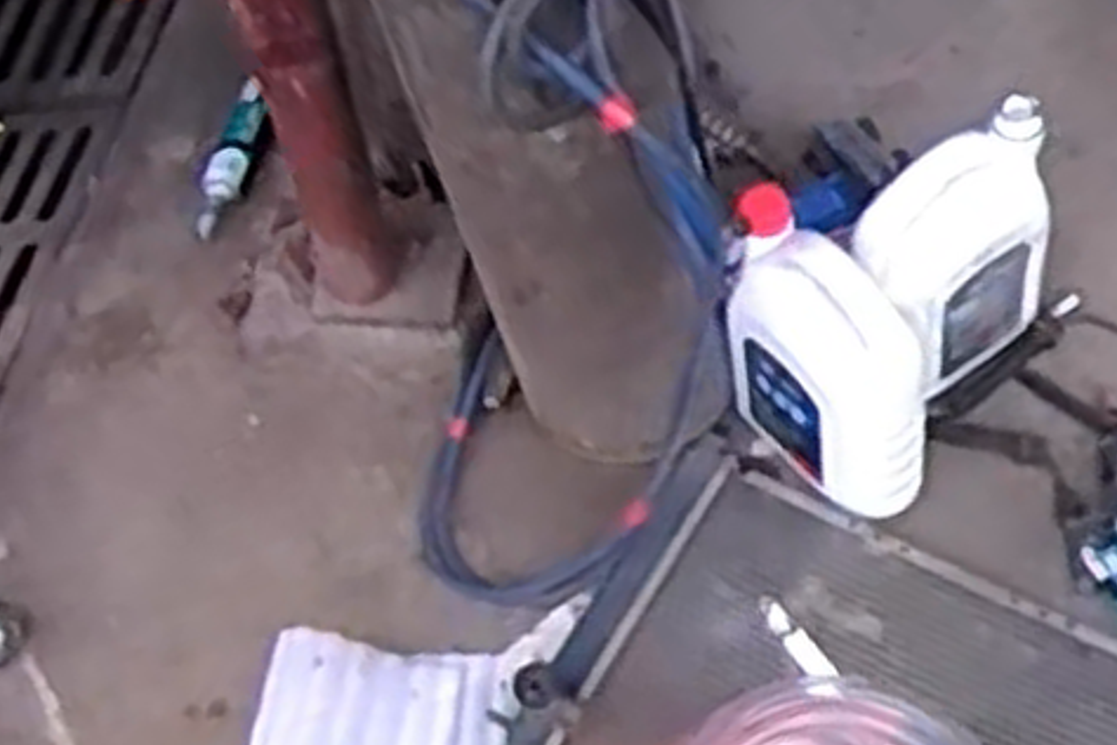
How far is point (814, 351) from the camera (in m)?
1.435
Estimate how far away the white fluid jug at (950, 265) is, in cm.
154.0
